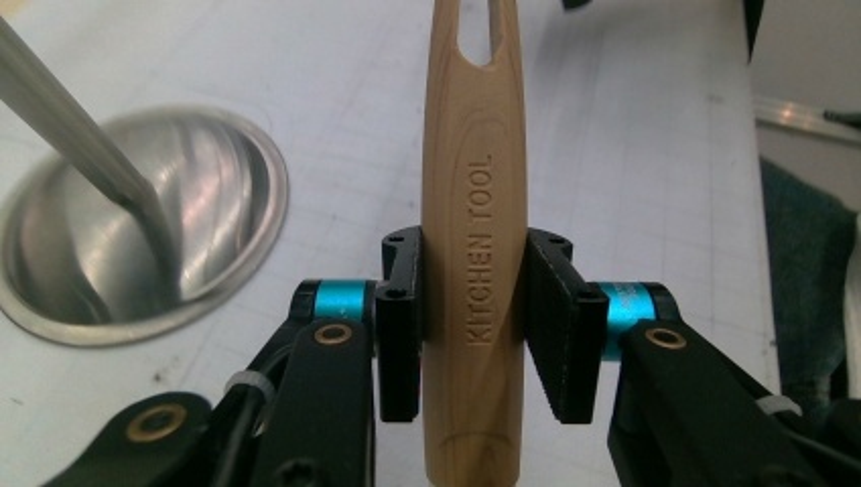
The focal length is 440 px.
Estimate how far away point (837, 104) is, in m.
1.182
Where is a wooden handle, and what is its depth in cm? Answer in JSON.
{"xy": [474, 171], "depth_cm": 8.7}
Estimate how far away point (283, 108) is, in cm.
27.1
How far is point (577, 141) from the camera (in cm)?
26.2
